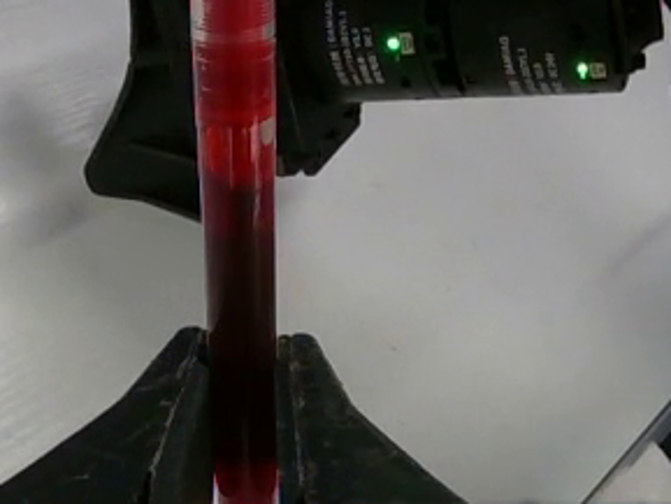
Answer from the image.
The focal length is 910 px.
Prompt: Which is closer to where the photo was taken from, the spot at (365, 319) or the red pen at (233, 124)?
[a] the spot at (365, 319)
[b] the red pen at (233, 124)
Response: b

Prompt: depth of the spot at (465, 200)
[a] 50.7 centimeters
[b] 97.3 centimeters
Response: a

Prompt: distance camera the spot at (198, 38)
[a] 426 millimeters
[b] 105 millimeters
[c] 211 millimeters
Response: b

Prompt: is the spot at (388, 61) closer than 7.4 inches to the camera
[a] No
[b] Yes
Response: a

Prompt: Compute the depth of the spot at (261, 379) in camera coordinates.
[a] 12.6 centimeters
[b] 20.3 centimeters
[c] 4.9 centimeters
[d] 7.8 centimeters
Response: a

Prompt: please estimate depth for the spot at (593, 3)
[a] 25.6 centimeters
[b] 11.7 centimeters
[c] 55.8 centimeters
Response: a

